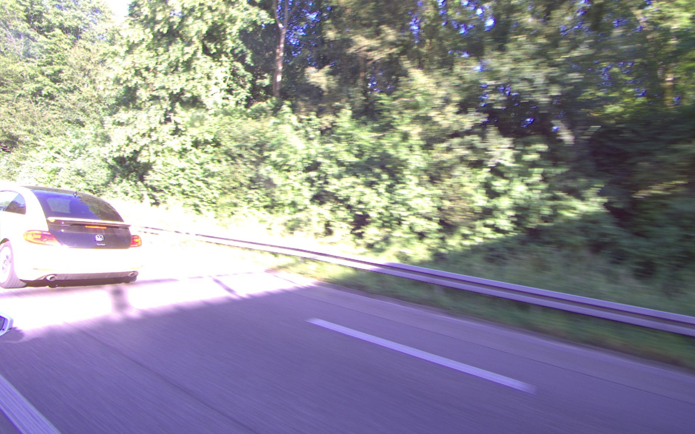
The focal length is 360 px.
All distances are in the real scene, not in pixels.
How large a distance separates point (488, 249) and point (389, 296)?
12.6ft

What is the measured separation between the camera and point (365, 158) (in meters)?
13.6

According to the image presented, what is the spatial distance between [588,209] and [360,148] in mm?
7533

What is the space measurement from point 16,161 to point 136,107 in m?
16.7

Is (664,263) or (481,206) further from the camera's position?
(481,206)

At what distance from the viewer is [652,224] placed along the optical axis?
383 inches

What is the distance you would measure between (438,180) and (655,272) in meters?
5.99

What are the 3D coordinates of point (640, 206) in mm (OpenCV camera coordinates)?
(8294, -545, 10165)

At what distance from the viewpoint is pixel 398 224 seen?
12638mm

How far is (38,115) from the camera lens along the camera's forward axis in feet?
96.6

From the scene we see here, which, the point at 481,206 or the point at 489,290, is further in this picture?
the point at 481,206

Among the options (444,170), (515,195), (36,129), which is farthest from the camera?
(36,129)

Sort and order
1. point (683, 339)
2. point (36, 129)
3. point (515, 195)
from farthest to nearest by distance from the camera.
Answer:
point (36, 129)
point (515, 195)
point (683, 339)

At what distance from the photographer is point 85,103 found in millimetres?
31395

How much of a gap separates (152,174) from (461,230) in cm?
1638

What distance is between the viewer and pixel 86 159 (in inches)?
915

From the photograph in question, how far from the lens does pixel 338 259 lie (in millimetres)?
9493

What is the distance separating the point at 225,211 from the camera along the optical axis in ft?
54.0

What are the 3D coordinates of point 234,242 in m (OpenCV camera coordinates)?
(-3.73, 0.51, 11.59)

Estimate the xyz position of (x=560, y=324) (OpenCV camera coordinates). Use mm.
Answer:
(3873, 1725, 6550)

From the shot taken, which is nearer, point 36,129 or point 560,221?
point 560,221

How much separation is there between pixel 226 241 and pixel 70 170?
1988 cm

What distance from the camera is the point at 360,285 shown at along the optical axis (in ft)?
28.8
